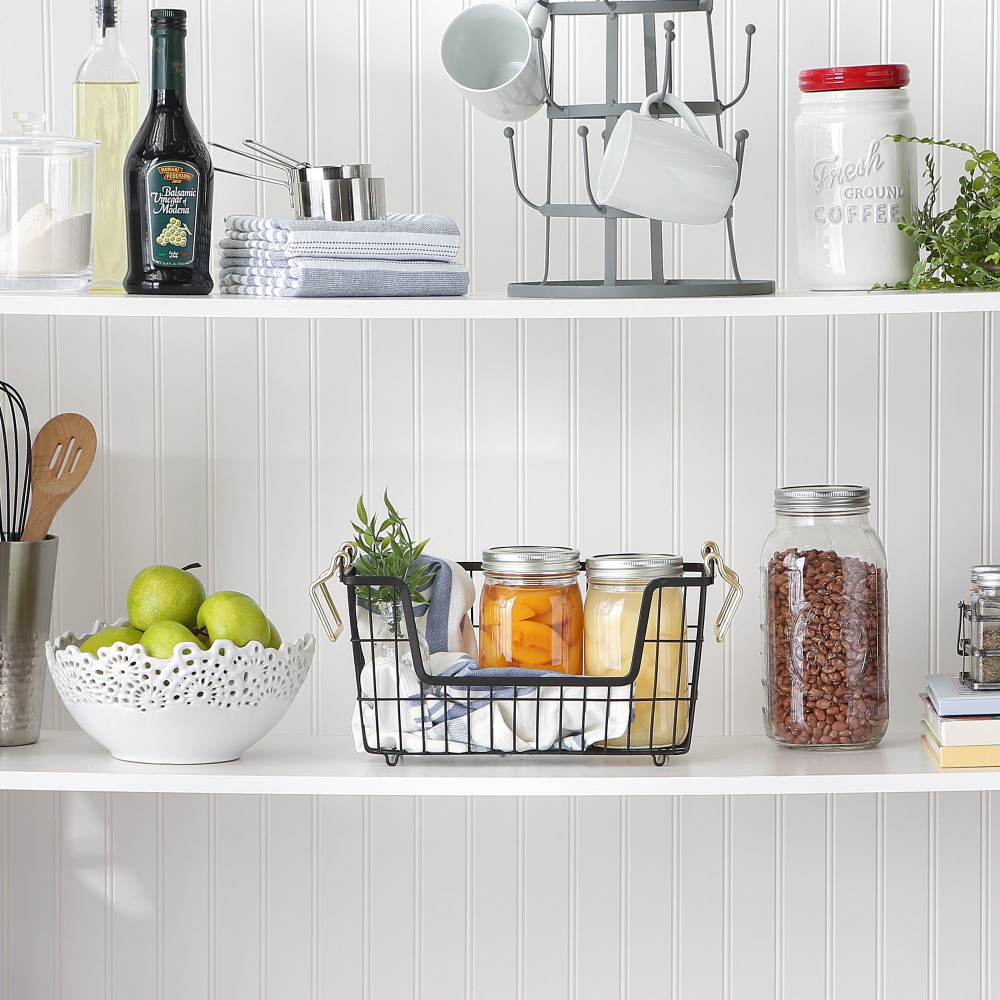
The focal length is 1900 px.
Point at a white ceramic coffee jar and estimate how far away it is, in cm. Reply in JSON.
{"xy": [853, 177], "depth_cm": 171.1}
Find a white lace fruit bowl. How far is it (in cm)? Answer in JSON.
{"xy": [177, 696], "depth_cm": 169.2}
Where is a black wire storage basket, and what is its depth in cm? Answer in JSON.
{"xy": [522, 696], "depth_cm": 170.0}
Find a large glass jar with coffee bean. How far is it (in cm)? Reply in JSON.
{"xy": [825, 620], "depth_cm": 172.9}
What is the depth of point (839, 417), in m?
1.932
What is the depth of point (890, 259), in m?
1.715
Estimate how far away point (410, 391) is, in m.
1.941
